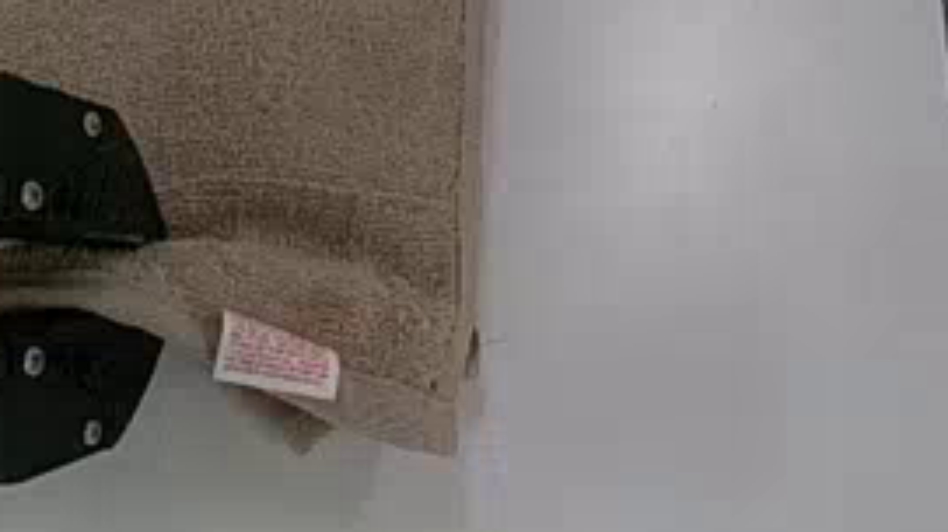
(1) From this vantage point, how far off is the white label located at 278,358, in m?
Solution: It's 0.177 metres away.
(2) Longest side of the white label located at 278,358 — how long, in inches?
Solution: Approximately 1.1 inches.
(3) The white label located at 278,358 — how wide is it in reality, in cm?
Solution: Maybe 1.4 centimetres.
